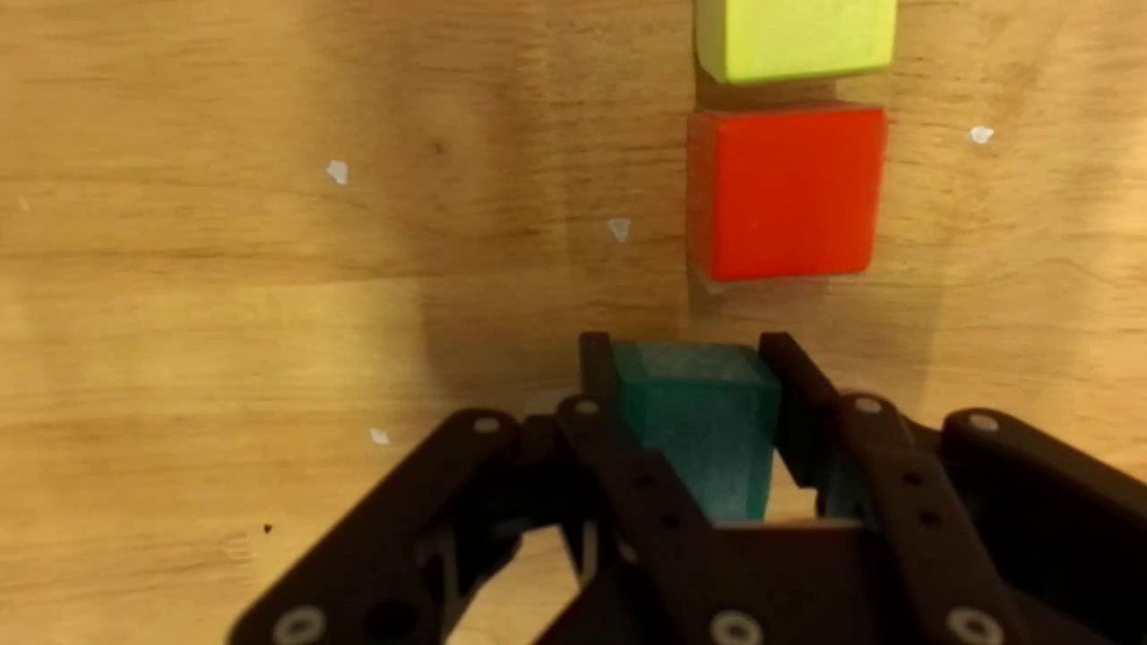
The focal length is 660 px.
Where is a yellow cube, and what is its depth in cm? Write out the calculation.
Location: (807, 40)
Opposite edges: (694, 43), (893, 43)
Apparent size = 893 - 694 = 199 px
True size ≈ 4.2 cm
Distance = focal length × true size / apparent size = 660 × 4.2 / 199 = 13.9 cm
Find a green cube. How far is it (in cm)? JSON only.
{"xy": [703, 439], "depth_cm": 15.1}
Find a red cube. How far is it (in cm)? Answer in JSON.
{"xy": [798, 192], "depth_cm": 14.5}
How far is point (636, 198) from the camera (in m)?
0.17
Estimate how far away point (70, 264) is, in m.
0.17
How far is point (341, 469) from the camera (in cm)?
19.7
